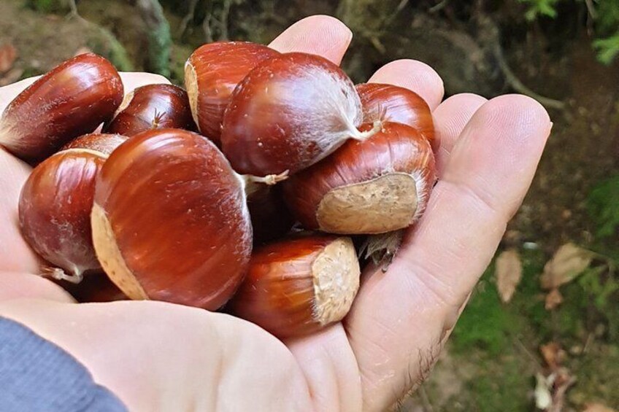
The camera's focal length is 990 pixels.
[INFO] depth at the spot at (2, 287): 17 cm
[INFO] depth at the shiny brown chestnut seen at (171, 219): 17 cm
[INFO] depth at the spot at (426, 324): 20 cm
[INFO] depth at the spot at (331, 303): 19 cm
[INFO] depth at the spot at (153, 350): 16 cm
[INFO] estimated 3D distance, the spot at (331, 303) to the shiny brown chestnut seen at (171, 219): 4 cm
